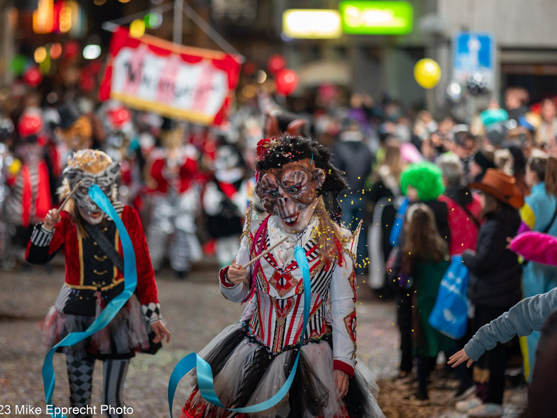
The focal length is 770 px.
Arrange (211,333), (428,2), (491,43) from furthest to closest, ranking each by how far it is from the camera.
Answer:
(428,2)
(491,43)
(211,333)

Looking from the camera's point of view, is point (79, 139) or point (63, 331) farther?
point (79, 139)

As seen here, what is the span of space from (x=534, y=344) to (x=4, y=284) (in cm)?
705

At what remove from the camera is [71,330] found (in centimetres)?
440

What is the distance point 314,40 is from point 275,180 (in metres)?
27.9

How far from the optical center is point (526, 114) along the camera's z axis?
37.3 ft

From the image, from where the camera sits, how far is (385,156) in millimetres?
9680

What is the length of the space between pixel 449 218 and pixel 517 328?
2981mm

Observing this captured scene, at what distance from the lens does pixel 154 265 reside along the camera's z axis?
1092 centimetres

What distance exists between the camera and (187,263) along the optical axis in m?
10.8

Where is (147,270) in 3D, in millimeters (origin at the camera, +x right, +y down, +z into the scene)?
(-768, 359, 4528)

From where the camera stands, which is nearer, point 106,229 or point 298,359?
point 298,359

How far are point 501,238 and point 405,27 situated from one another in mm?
17755

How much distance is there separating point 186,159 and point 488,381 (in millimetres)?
6229

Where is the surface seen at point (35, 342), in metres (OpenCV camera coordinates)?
(-2.29, 1.26, 7.29)

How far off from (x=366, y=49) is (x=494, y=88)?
857cm

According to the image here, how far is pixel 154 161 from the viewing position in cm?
1056

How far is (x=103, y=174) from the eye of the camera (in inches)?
176

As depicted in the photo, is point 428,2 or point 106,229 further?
point 428,2

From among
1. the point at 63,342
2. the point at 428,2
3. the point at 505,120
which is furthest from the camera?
the point at 428,2

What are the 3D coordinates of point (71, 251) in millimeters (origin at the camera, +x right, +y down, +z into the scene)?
(-1194, 247, 4456)

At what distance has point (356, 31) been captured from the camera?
2238 centimetres

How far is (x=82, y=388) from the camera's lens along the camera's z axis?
14.6 ft
